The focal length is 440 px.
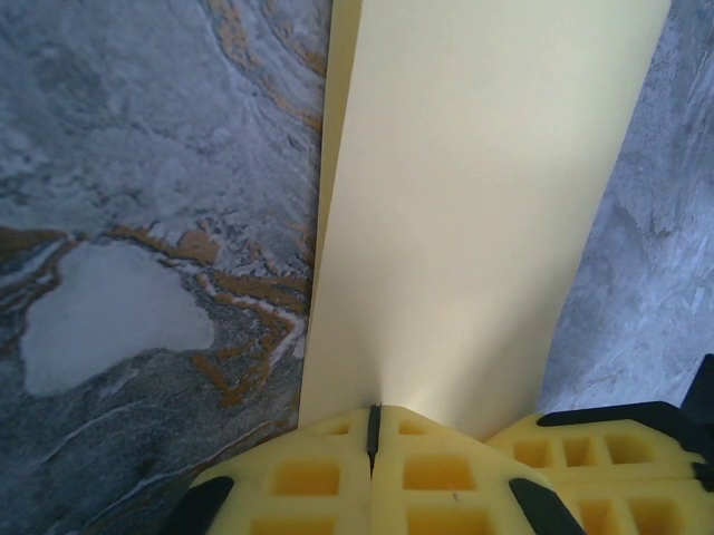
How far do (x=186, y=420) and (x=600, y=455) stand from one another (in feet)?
0.34

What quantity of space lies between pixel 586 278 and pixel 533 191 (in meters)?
0.06

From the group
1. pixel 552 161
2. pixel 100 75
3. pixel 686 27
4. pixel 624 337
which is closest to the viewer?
pixel 100 75

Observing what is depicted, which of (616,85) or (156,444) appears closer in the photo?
(156,444)

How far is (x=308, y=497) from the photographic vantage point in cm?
5.9

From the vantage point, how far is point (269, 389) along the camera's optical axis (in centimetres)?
7.2

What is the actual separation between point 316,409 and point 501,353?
0.06m

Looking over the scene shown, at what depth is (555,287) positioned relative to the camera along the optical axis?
130 millimetres

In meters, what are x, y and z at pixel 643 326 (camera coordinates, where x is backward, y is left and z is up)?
(-0.218, -0.141, -0.029)

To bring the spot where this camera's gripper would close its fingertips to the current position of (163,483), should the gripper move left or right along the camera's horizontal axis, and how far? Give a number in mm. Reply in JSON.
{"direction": "left", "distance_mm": 31}

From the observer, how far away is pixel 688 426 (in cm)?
11.5

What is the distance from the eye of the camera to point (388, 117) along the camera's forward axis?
2.62 inches

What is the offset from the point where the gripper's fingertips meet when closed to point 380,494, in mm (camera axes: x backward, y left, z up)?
(34, -1, 4)

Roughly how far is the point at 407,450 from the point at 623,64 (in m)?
0.10

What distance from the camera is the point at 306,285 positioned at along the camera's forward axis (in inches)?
2.71

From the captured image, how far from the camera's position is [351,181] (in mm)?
66

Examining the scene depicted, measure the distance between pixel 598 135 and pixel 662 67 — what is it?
36mm

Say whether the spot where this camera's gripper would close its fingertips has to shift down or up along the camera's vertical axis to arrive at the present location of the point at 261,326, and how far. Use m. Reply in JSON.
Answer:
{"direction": "up", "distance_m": 0.026}

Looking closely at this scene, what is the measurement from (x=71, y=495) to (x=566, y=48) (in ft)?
0.38

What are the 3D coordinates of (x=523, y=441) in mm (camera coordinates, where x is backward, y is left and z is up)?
(-126, -47, -50)

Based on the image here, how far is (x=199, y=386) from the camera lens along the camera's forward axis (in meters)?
0.06

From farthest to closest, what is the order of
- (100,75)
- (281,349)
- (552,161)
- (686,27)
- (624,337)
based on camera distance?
(624,337) > (686,27) > (552,161) > (281,349) > (100,75)

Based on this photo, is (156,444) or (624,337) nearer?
(156,444)

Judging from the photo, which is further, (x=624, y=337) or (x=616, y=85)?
(x=624, y=337)

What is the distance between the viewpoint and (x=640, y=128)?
0.427 ft

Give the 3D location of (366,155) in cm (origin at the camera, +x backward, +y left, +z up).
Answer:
(-6.6, -0.1, 1.7)

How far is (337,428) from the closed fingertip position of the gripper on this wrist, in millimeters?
15
